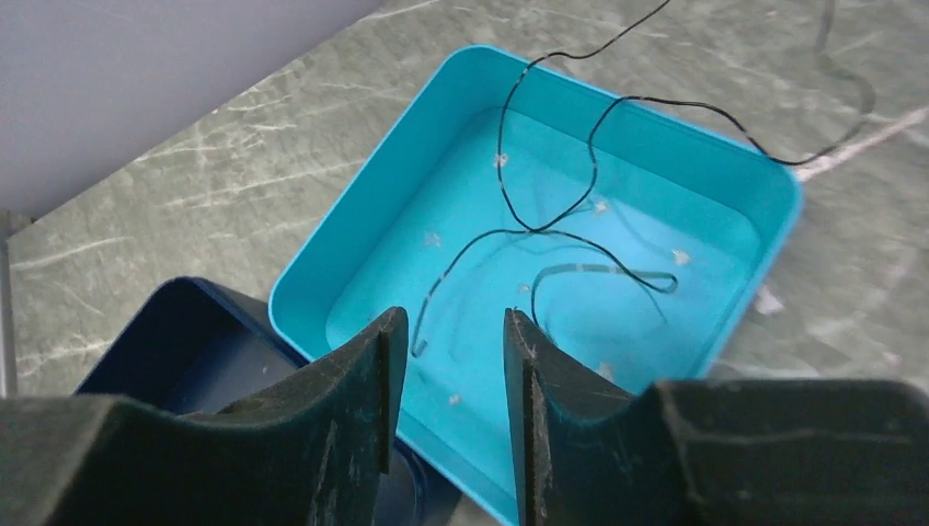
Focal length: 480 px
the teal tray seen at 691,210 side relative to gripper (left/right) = Right
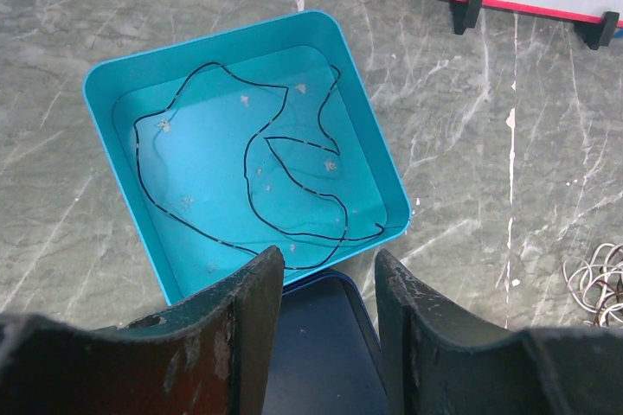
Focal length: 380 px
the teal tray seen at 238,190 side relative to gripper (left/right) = Left
